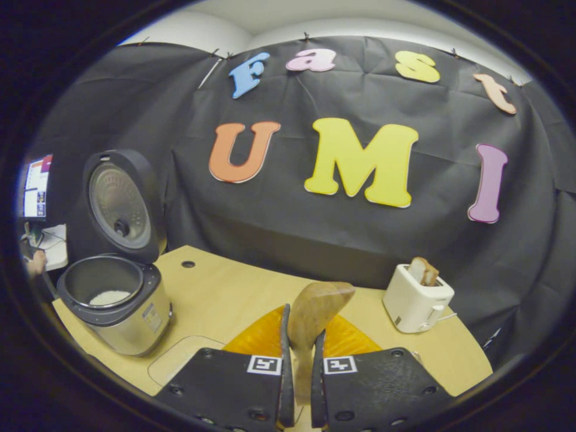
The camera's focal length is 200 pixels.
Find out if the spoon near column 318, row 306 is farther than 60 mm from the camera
Yes
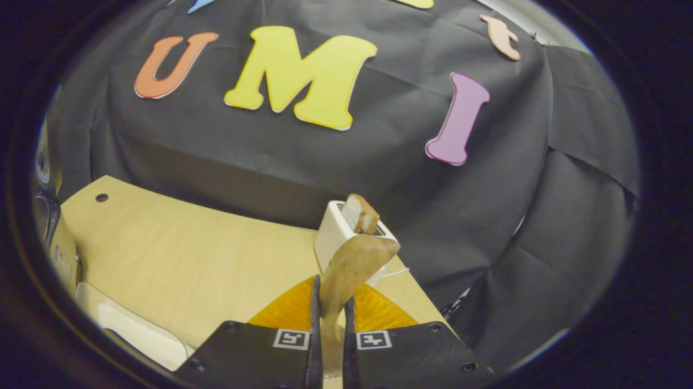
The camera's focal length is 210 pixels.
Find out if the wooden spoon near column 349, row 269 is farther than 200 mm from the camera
No
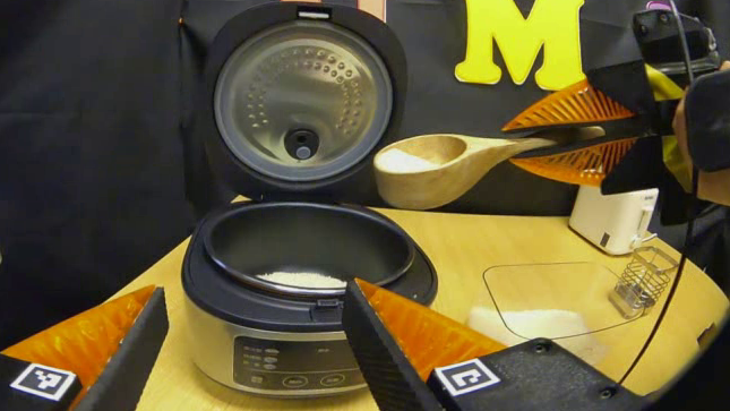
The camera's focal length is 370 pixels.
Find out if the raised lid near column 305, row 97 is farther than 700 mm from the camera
No
